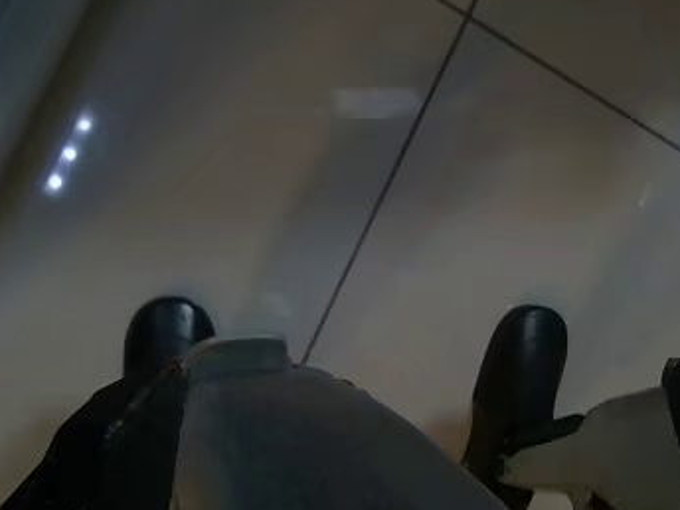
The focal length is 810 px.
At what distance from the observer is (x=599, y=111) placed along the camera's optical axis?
2.201 feet

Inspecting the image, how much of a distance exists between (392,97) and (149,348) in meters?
0.269

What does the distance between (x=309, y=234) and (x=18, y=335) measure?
0.733 feet

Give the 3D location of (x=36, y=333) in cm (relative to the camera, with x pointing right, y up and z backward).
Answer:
(-21.7, -5.6, -58.0)

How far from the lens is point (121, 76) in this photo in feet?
1.952

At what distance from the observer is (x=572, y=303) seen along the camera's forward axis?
66.2cm

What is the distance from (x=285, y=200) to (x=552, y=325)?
0.789ft

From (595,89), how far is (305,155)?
25.3cm

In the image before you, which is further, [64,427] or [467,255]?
[467,255]

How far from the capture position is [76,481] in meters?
0.079

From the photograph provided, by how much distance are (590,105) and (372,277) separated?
9.31 inches

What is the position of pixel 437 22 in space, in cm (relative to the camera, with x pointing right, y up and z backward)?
(7.8, 18.5, -64.4)

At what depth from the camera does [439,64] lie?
64.6cm

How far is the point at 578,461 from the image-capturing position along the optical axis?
0.459m

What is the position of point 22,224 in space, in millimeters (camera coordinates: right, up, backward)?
(-225, 21, -581)

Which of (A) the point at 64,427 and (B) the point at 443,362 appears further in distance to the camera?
(B) the point at 443,362

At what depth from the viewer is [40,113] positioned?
1.903 ft

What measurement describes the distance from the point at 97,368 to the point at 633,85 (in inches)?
19.37

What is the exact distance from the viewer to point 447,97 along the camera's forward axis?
64.9cm

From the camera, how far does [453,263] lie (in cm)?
64.5

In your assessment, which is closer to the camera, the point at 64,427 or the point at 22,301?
the point at 64,427
